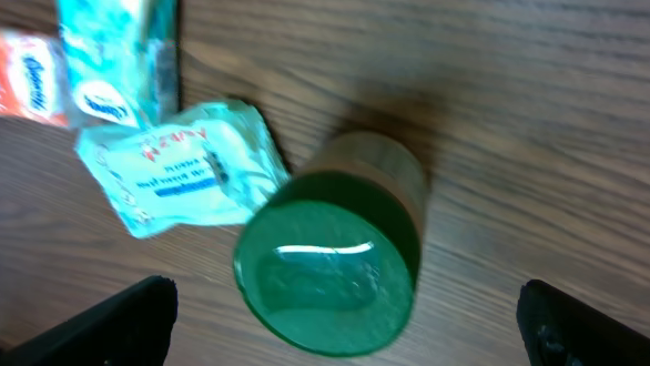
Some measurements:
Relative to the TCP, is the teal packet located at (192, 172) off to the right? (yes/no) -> No
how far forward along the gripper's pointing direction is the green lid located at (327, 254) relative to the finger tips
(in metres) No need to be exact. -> About 0.02 metres
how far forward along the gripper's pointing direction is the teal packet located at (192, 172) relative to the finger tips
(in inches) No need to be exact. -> About 4 inches
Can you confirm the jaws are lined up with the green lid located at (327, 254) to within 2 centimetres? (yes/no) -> Yes
